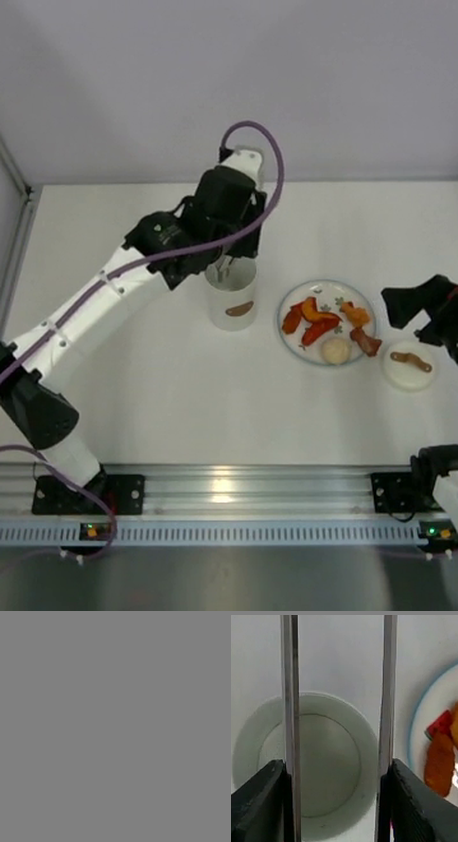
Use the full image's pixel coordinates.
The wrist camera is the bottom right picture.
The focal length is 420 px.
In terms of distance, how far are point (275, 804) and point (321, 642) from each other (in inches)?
13.27

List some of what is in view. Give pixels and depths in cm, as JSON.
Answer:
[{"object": "lunch box", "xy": [333, 759], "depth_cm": 42.5}]

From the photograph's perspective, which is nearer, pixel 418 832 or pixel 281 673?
pixel 418 832

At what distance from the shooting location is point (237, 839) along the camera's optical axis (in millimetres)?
82

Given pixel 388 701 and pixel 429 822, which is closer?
pixel 429 822

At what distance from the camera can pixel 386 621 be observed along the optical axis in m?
0.447

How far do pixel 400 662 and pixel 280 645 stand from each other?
0.129m

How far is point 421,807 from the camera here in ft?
0.327

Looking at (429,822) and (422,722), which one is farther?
(422,722)

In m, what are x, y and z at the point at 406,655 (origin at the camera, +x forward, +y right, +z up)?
(0.446, 0.066, 0.078)

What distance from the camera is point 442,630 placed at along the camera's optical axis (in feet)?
1.479

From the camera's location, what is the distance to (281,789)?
0.132 m

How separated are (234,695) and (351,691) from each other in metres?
0.122

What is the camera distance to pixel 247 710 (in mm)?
428

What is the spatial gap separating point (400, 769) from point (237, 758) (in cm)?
17.8

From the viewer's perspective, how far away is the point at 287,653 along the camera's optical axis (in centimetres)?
43.5

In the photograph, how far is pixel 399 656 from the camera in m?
0.445

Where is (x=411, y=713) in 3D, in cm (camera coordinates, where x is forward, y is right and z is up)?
(43.9, 7.1, 1.6)
